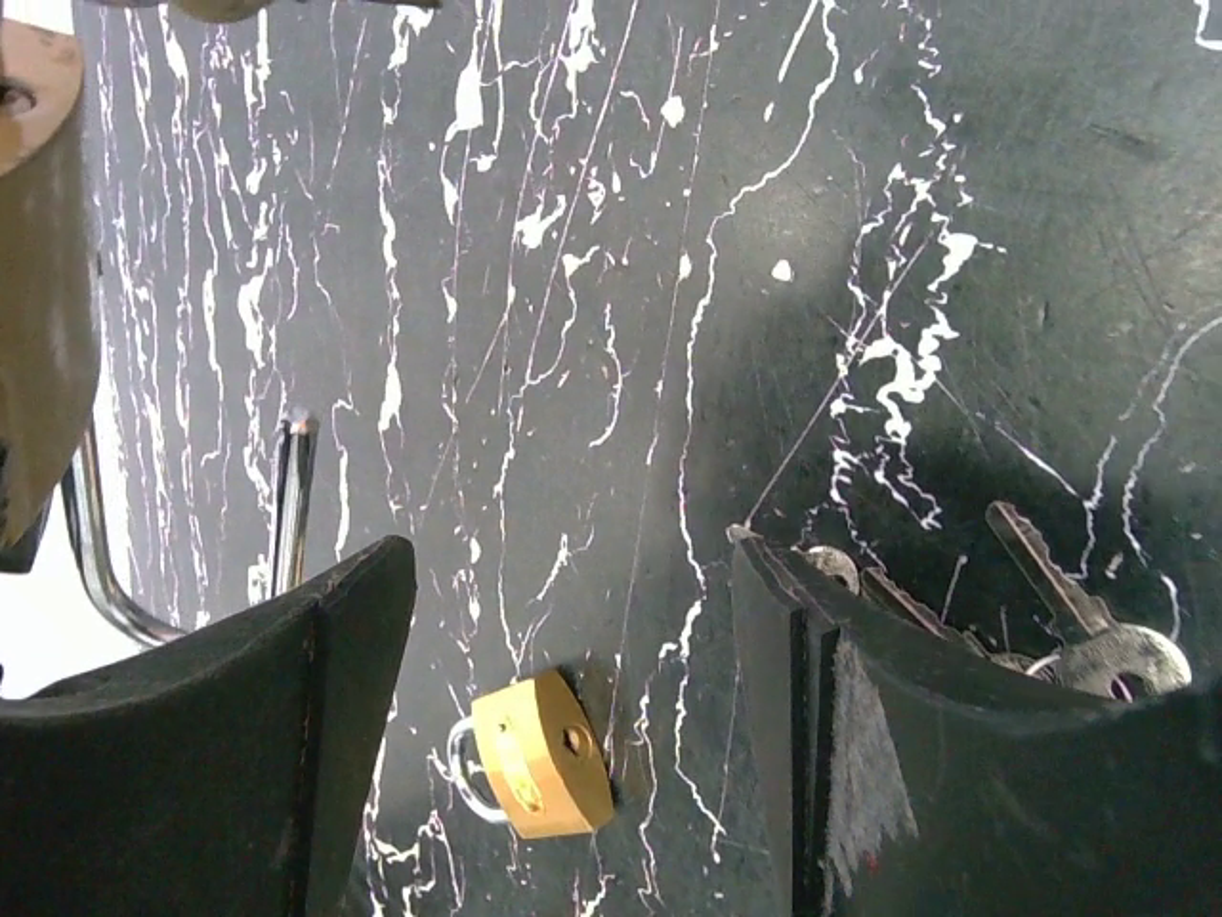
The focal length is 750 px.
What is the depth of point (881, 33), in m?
0.142
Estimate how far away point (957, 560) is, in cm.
14.8
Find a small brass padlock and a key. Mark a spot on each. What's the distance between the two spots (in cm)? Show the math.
Small brass padlock: at (537, 744), depth ≈ 22.2 cm
Key: at (1104, 650), depth ≈ 13.1 cm
Gap in the image plane ≈ 12.0 cm
Depth gap = 22.2 − 13.1 = 9.1 cm
Total distance = √(gap in the image plane² + depth gap²) = √(12.0² + 9.1²) = 15.1 cm
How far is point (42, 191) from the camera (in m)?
0.081
